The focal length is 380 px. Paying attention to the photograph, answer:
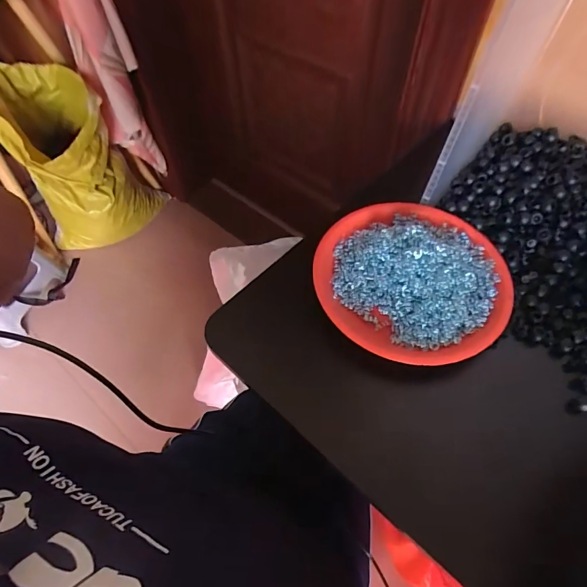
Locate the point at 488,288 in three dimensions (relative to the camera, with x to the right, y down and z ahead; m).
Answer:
(0.196, -0.005, 0.382)

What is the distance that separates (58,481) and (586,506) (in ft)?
1.27

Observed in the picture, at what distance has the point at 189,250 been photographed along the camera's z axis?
4.947 ft

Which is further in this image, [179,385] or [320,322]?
[179,385]

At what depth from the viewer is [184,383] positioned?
1.38 m

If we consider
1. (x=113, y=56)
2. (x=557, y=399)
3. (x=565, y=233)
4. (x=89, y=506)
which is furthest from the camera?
(x=113, y=56)

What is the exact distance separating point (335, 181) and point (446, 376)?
1134 mm

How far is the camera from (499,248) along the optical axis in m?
0.42

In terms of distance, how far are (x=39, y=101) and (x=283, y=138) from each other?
2.403 feet

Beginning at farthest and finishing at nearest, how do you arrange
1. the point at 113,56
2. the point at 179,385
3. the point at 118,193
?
the point at 179,385 → the point at 118,193 → the point at 113,56

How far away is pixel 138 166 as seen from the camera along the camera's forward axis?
1417 mm

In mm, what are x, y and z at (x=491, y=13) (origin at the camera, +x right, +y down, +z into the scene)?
(243, -344, 477)

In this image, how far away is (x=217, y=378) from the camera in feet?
3.23

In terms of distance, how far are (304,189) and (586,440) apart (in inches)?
50.31

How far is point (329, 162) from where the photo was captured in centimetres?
136.2

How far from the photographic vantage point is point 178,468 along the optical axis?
356 mm

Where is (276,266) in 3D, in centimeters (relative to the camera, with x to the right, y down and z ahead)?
(-1.9, -2.8, 41.6)

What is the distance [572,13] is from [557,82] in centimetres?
7.0

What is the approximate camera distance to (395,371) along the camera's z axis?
1.212 ft

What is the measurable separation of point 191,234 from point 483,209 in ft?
4.16

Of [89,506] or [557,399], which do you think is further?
[557,399]

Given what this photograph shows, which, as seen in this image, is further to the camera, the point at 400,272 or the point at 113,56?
the point at 113,56

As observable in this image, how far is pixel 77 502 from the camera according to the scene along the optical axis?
192 mm
